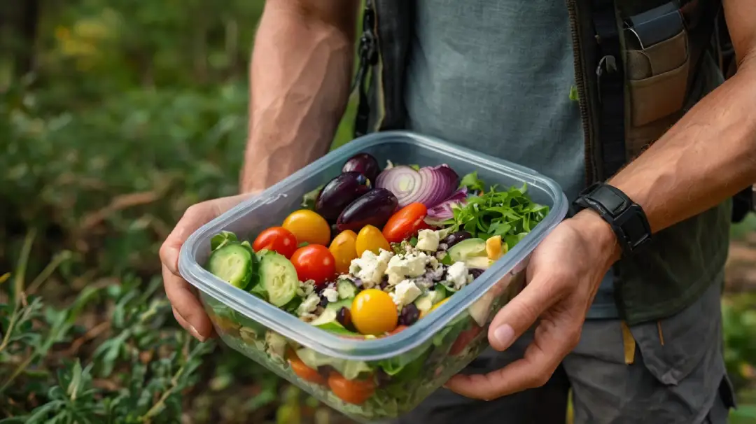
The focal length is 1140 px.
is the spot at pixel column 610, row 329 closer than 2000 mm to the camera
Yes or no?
yes

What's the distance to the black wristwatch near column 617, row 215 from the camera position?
The range from the camera to the black wristwatch near column 617, row 215 is 737 mm.

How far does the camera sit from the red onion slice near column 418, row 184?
The camera depth at the red onion slice near column 418, row 184 is 805 mm.

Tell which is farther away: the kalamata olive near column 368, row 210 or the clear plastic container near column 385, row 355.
Between the kalamata olive near column 368, row 210 and the clear plastic container near column 385, row 355, the one lying at greater depth is the kalamata olive.

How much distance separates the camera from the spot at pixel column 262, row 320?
The estimated depth of the spot at pixel column 262, row 320 from the camera is 681 mm.

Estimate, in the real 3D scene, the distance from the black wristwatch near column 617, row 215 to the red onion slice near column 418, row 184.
The black wristwatch near column 617, row 215 and the red onion slice near column 418, row 184 sit about 144 mm from each other.

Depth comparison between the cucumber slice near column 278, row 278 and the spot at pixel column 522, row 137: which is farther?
Between the cucumber slice near column 278, row 278 and the spot at pixel column 522, row 137, the object deeper in the scene is the spot at pixel column 522, row 137.

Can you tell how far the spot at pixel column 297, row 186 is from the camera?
The spot at pixel column 297, row 186 has a depth from the camera of 817 mm.

